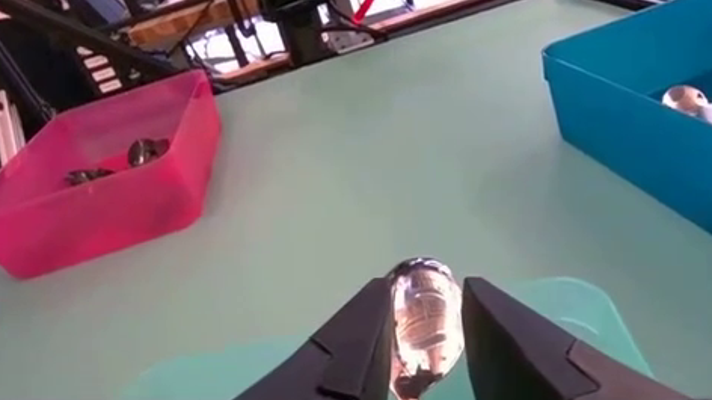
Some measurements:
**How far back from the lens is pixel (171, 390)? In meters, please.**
0.274 m.

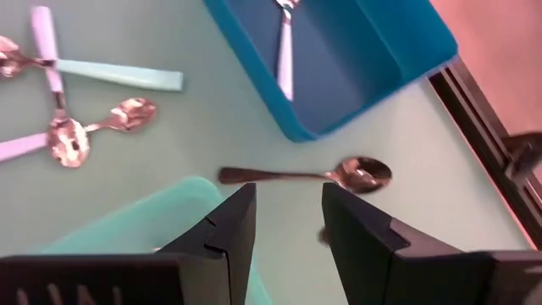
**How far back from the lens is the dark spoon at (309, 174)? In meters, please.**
0.279 m.

